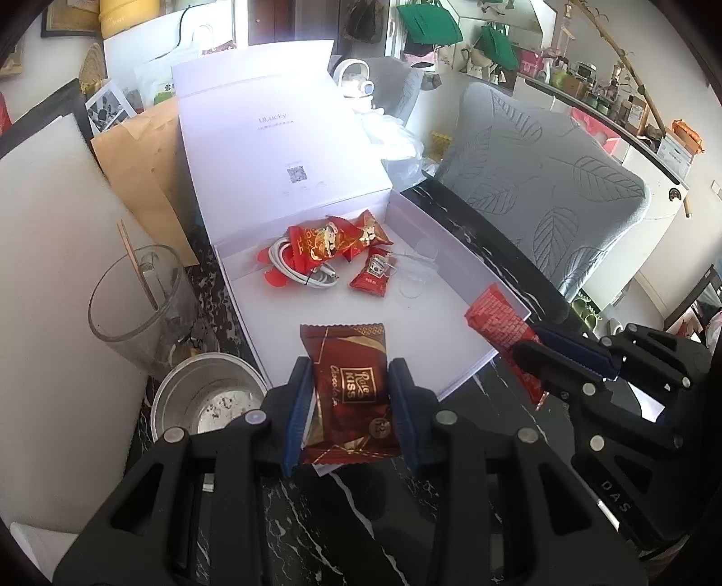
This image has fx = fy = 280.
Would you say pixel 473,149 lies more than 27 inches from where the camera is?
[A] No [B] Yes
[A]
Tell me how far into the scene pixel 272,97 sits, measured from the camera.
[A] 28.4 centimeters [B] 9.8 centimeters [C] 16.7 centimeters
[A]
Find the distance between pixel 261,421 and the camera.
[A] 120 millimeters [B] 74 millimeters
[B]
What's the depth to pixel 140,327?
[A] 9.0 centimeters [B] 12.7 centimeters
[B]
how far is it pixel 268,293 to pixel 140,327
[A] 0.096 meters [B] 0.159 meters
[B]
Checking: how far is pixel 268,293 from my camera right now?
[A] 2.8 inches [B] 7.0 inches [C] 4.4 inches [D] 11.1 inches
[D]
